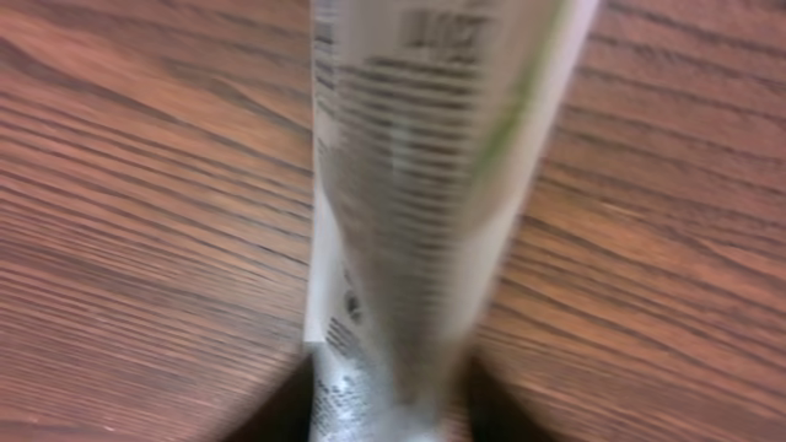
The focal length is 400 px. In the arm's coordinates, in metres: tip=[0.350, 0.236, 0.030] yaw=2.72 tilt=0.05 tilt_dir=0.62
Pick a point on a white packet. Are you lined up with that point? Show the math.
White packet: at (443, 71)
Going straight down, the gripper lands at: (392, 281)
Gap right in the picture ≈ 0.012 m
Gap up in the picture ≈ 0.063 m
Picture right, in the arm's axes = (cos(yaw), sin(yaw)) = (cos(2.72), sin(2.72)) = (-0.912, 0.409)
Picture up, in the arm's axes = (-sin(yaw), cos(yaw)) = (-0.409, -0.912)
Move = gap right * picture right + gap up * picture up = 0.012 * (-0.912, 0.409) + 0.063 * (-0.409, -0.912) = (-0.037, -0.053) m
Goal = tip + move = (0.350, 0.236) + (-0.037, -0.053) = (0.313, 0.183) m
Distance to move = sqrt((-0.037)^2 + (-0.053)^2) = 0.065 m
Lined up (within 0.02 m)? 0.065 >= 0.02, so no
